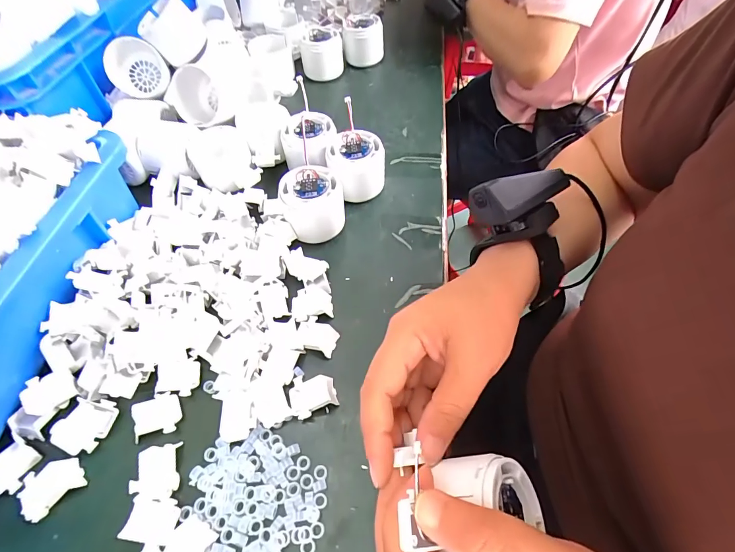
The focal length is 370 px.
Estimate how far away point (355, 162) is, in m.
0.362
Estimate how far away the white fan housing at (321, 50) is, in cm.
54.6
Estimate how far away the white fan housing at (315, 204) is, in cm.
35.6
